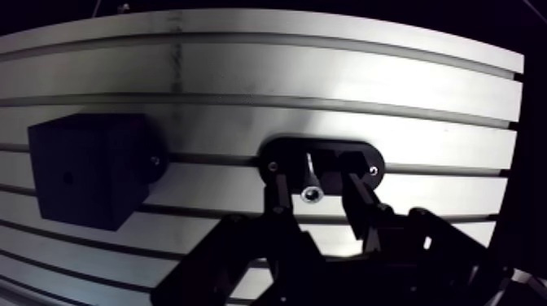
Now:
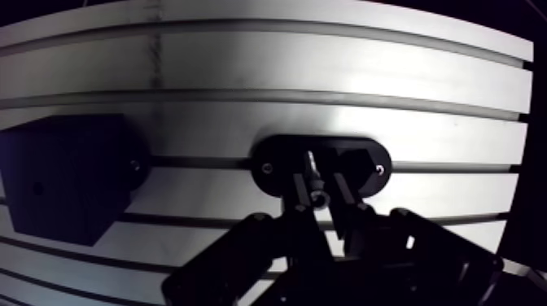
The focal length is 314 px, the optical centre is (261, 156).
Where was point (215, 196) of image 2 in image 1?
[226, 190]
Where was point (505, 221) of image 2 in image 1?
[494, 222]
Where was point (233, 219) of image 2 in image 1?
[244, 211]
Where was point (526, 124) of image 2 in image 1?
[515, 132]
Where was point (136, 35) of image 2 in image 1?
[158, 43]
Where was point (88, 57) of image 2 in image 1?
[113, 62]
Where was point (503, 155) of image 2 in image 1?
[493, 160]
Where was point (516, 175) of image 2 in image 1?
[506, 179]
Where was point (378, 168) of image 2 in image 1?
[372, 169]
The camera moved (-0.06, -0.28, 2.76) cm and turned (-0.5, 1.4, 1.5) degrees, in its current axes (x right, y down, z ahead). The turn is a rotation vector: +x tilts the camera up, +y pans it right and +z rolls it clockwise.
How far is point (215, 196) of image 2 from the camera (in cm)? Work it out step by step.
In image 1: (226, 190)
Lens distortion: small
Without the rotation = (226, 190) rotated by (0.5, -1.4, -1.5) degrees = (219, 188)
Shift in y = 188 - 196 = -8 px, too small to triangulate
Depth ≈ 23.5 cm
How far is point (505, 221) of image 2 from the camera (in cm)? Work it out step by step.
In image 1: (494, 222)
Lens distortion: too large to triangulate
Depth ≈ 24.2 cm
